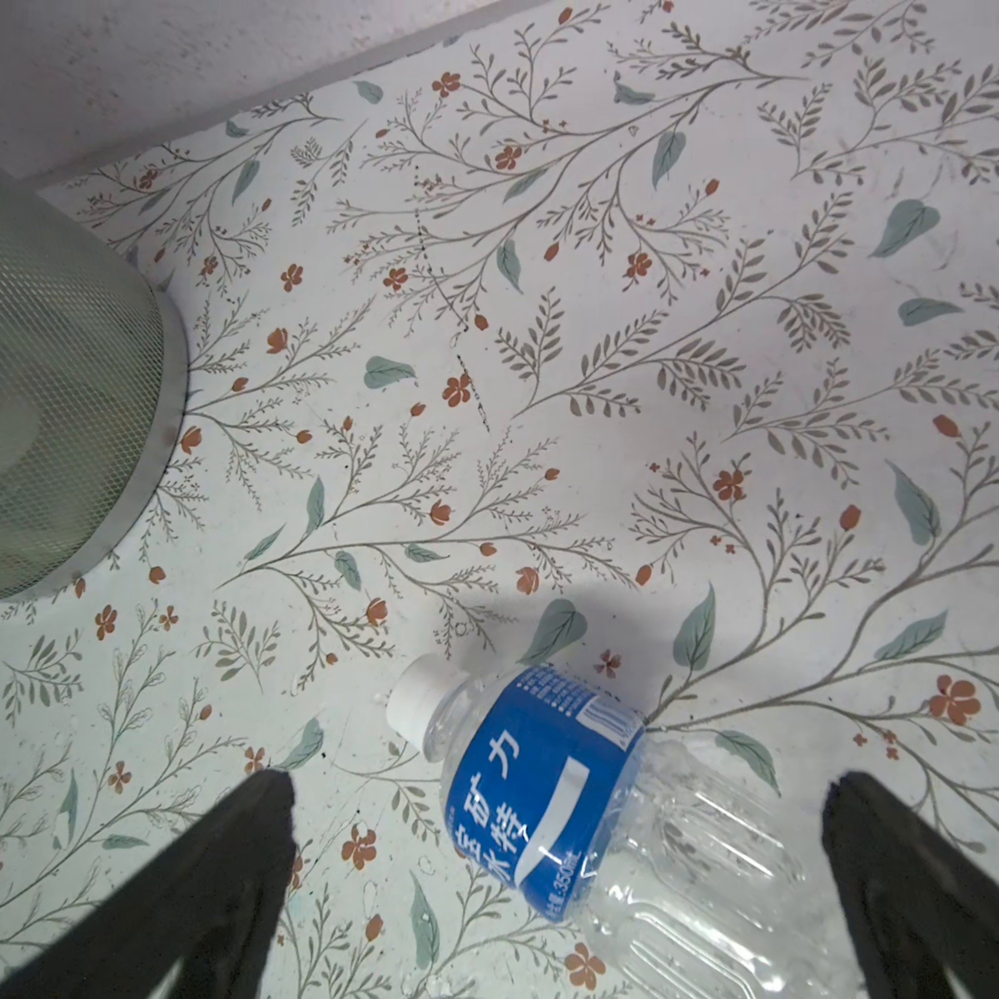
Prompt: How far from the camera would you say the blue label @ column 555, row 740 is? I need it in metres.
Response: approximately 0.179 metres

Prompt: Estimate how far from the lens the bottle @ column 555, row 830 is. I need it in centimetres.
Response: approximately 16.7 centimetres

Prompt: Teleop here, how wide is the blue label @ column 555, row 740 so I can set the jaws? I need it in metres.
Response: approximately 0.047 metres

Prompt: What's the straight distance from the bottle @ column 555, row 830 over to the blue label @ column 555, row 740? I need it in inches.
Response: approximately 0.9 inches

